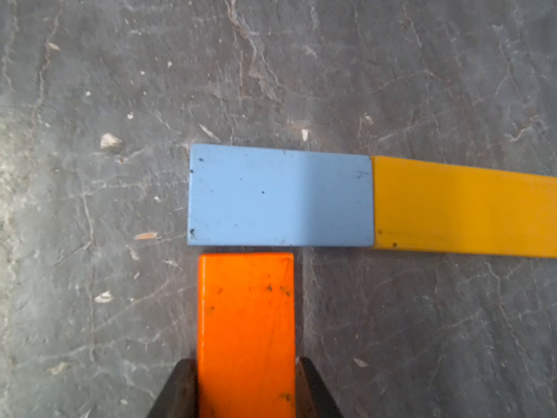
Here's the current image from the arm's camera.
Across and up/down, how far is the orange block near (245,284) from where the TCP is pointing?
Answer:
0.001 metres left; 0.028 metres up
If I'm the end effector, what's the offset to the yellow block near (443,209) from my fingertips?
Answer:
0.068 metres right; 0.039 metres up; 0.034 metres forward
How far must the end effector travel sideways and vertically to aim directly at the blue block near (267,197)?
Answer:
0.006 metres right; 0.048 metres up
